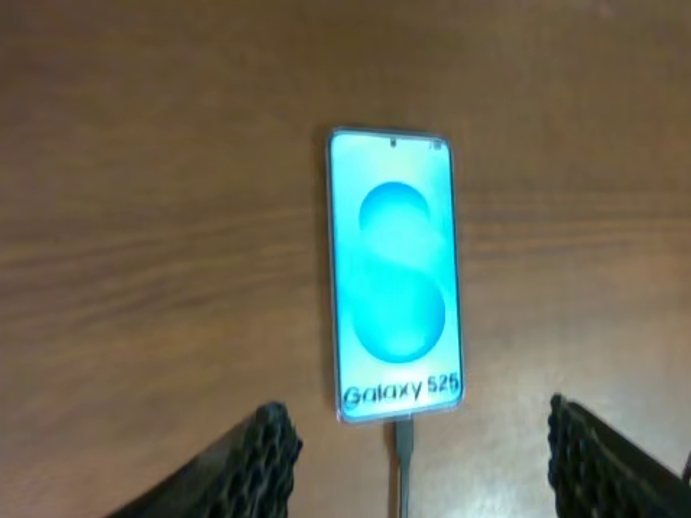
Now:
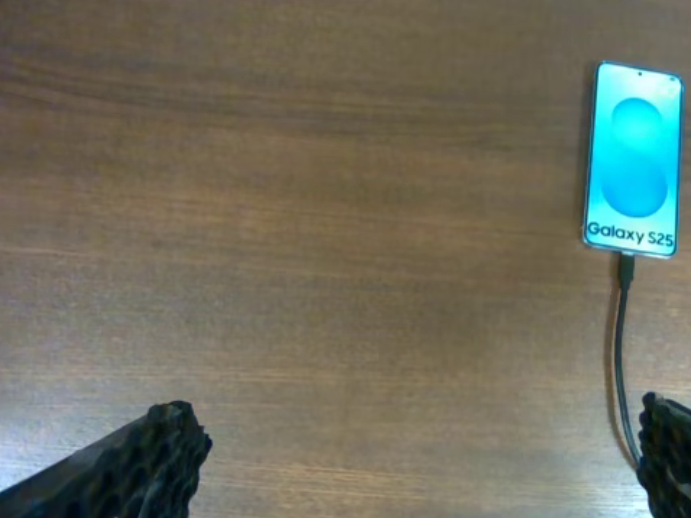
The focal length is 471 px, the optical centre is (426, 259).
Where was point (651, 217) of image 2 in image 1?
[428, 356]
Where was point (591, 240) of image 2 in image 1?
[352, 415]
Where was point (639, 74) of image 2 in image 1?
[392, 144]
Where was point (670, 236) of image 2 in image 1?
[454, 374]
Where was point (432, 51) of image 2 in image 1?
[17, 146]
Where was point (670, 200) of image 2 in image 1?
[450, 324]
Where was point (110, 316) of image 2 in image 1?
out of view
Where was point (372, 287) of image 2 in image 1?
out of view
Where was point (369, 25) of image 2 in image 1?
out of view
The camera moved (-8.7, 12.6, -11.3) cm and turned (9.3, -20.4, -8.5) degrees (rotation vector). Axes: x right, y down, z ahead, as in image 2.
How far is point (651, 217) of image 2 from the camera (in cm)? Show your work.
Match in image 1: (428, 356)
Lens distortion: small
Corrected for the turn = (428, 356) rotated by (-9.3, 20.4, 8.5) degrees = (585, 461)
Parallax in y = 461 - 217 = 244 px
Pixels from centre = 461 - 259 = 202 px
Depth = (focal length * move down - pixels from centre * move ahead) / parallax = (471 * 12.6 - 202 * (-11.3)) / 244 = (5934.6 - (-2282.6)) / 244 = 8217.2 / 244 = 33.7 cm
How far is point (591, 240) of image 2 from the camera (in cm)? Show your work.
Match in image 1: (352, 415)
Lens distortion: small
Corrected for the turn = (352, 415) rotated by (-9.3, 20.4, 8.5) degrees = (492, 505)
Parallax in y = 505 - 240 = 265 px
Pixels from centre = 505 - 259 = 246 px
Depth = (focal length * move down - pixels from centre * move ahead) / parallax = (471 * 12.6 - 246 * (-11.3)) / 265 = (5934.6 - (-2779.8)) / 265 = 8714.4 / 265 = 32.9 cm
